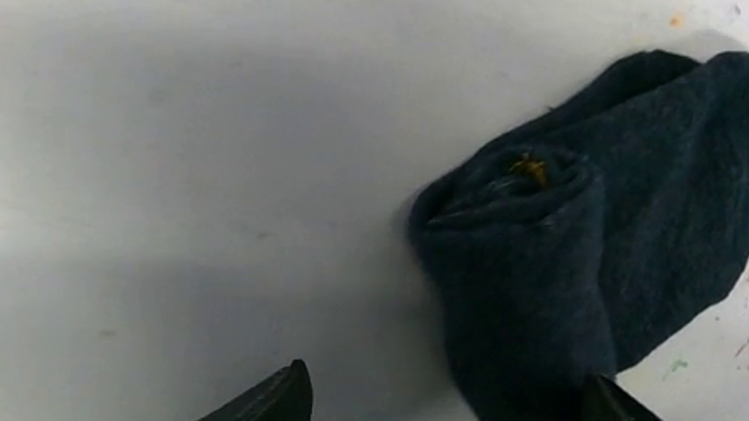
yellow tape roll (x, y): Not in frame
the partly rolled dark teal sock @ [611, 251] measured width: 11 cm
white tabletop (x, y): [168, 115]
